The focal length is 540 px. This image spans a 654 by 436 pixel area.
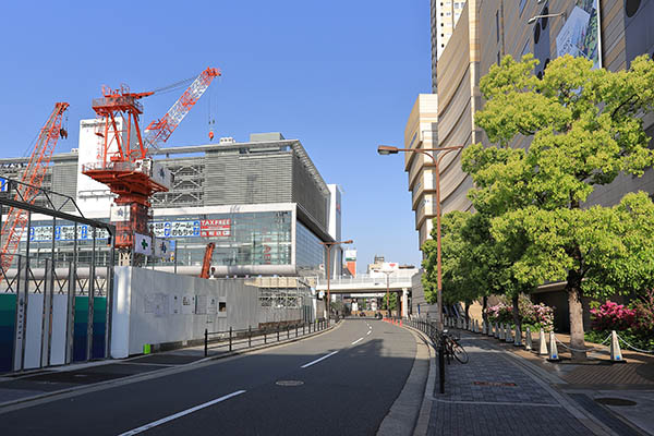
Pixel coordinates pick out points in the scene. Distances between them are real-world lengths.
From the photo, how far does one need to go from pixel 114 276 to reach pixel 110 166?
50018mm

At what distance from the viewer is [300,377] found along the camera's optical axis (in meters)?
14.4

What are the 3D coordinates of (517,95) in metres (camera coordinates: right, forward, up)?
(6.60, 18.84, 4.26)

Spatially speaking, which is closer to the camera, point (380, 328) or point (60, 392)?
point (60, 392)

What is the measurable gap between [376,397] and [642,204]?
10.3m

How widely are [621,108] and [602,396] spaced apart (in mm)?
10790

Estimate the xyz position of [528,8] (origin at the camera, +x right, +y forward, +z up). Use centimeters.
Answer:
(1632, 4406, 1703)

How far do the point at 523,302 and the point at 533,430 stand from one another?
32256mm

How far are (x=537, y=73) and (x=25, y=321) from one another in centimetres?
3349

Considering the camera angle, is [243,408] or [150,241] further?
[150,241]

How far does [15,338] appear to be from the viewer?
15281mm

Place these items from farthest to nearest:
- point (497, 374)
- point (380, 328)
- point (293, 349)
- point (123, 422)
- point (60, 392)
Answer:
point (380, 328) > point (293, 349) > point (497, 374) > point (60, 392) > point (123, 422)

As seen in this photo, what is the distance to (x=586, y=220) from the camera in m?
16.0

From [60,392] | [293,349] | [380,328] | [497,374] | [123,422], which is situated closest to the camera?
[123,422]

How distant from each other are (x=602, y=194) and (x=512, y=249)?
38.7 ft

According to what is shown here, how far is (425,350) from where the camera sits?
2484 cm

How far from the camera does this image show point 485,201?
18.8m

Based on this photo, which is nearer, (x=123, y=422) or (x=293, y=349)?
(x=123, y=422)

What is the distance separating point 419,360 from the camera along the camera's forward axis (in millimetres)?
20031

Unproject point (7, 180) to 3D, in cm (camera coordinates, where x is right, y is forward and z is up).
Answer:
(-952, 1616, 112)

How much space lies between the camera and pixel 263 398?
35.9ft

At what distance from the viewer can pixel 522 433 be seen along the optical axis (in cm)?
789

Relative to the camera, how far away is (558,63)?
61.6 ft
